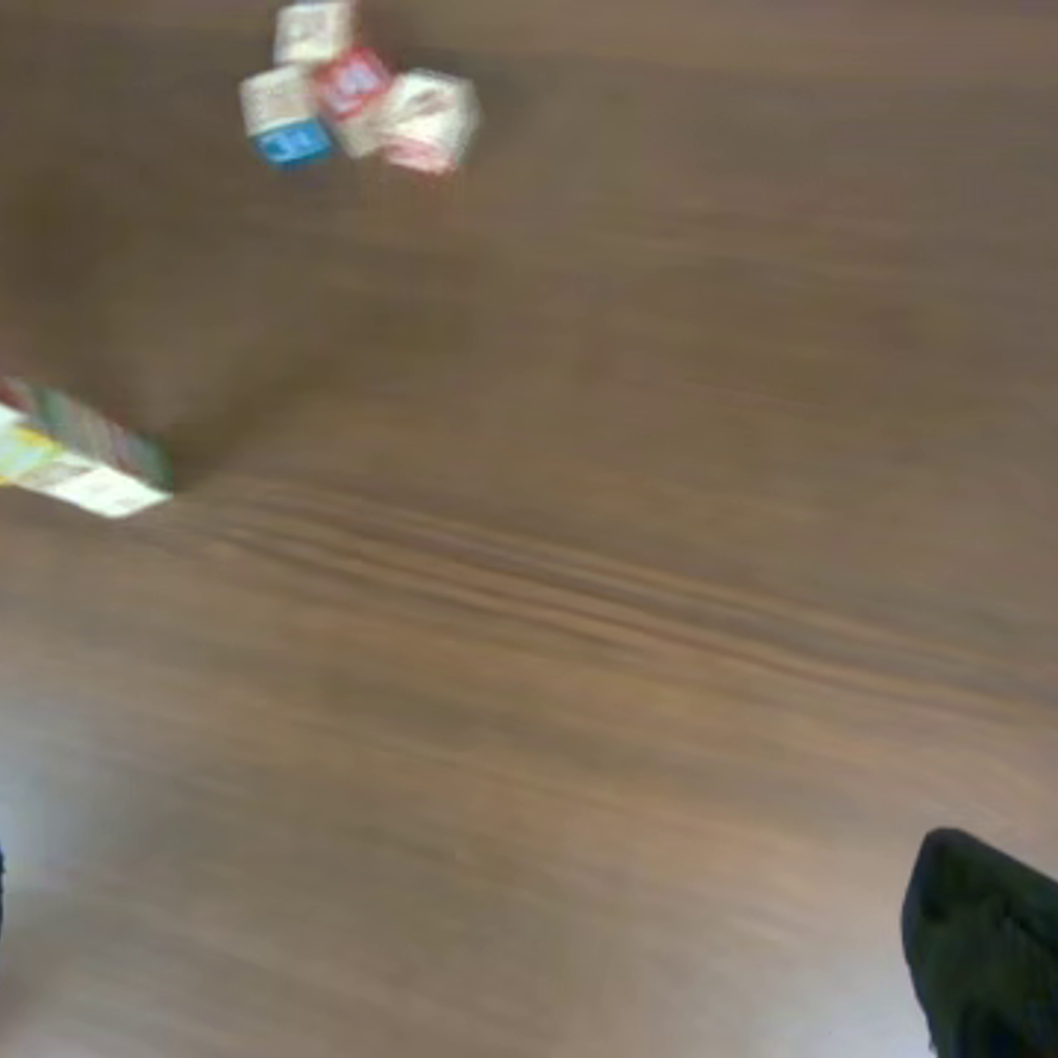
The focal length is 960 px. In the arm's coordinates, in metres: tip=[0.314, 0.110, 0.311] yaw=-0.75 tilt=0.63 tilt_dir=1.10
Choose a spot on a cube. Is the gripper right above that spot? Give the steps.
Cube: at (274, 92)
Going straight down, the gripper lands at: (598, 741)
Gap right in the image ≈ -0.146 m
Gap up in the image ≈ 0.303 m
Image right, in the arm's axes = (cos(yaw), sin(yaw)) = (cos(-0.75), sin(-0.75)) = (0.732, -0.682)
Image up, in the arm's axes = (-sin(yaw), cos(yaw)) = (0.682, 0.732)
Move = gap right * image right + gap up * image up = -0.146 * (0.732, -0.682) + 0.303 * (0.682, 0.732) = (0.100, 0.321) m
New position = tip + move = (0.314, 0.110) + (0.100, 0.321) = (0.414, 0.431) m
Length of the move = sqrt(0.100^2 + 0.321^2) = 0.336 m
Lined up (within 0.02 m)? 0.336 >= 0.02, so no
